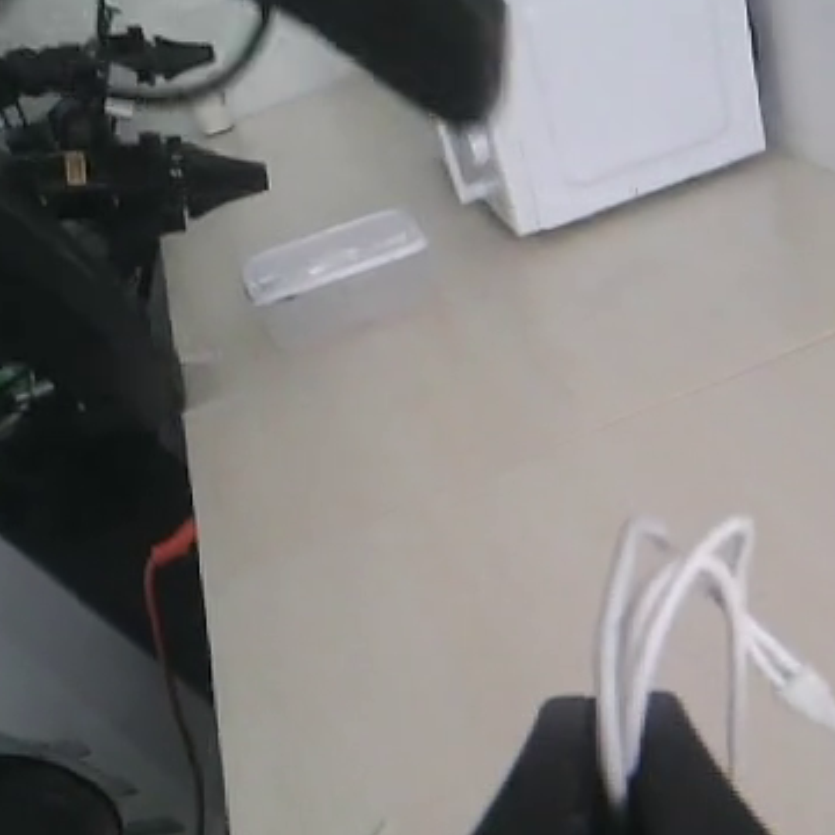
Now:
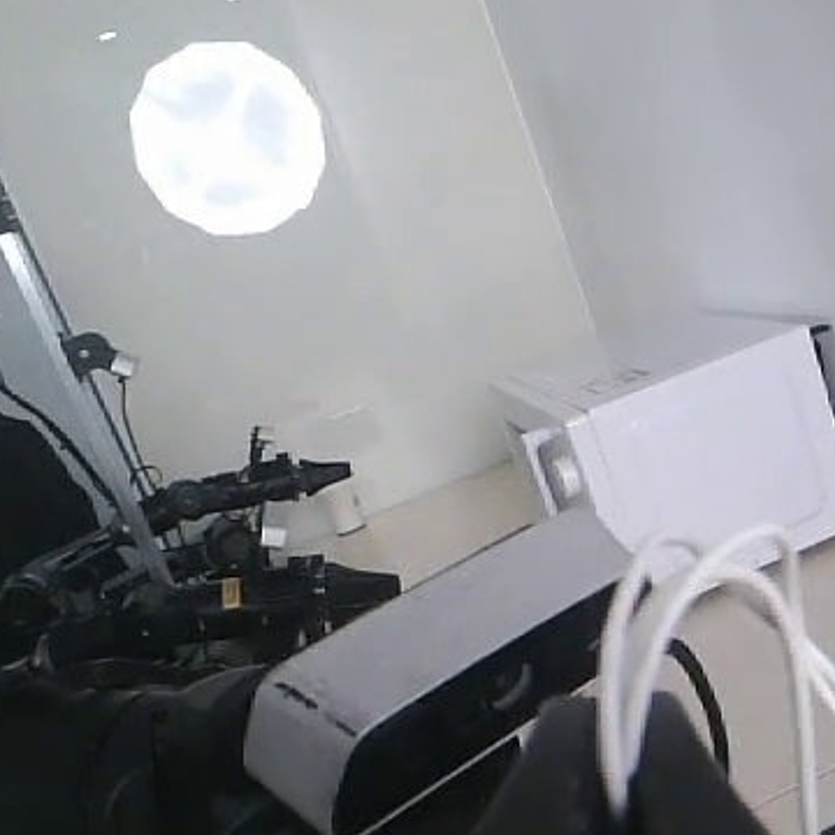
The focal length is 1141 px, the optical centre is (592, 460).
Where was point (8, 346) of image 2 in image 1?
out of view
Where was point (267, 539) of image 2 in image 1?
[113, 108]
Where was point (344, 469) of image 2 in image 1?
[206, 52]
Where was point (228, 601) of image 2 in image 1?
[73, 177]
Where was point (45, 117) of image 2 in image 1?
out of view
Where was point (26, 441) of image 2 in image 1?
out of view
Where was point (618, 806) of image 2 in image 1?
on the gripper
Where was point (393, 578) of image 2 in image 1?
[258, 169]
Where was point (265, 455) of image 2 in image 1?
[114, 27]
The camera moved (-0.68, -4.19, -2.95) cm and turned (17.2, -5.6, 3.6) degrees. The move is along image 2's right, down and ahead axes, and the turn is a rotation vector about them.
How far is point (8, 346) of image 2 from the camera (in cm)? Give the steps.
Same point in image 1: out of view, so can't triangulate
Estimated depth: about 138.0 cm
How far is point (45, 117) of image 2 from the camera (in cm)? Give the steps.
Same point in image 1: out of view, so can't triangulate
Estimated depth: about 197.2 cm
